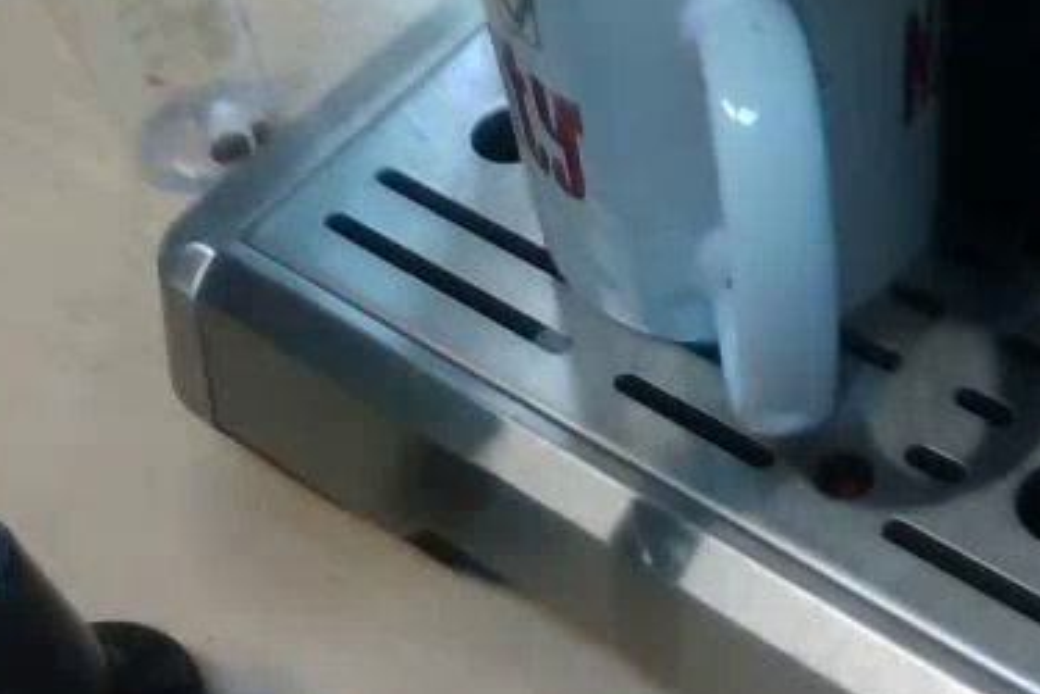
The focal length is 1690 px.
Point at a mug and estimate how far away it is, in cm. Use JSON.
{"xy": [658, 95], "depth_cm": 27.0}
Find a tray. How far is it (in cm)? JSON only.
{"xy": [850, 678], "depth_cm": 28.3}
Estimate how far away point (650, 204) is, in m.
0.290
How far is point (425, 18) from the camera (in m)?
0.383
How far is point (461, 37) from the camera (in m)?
0.376
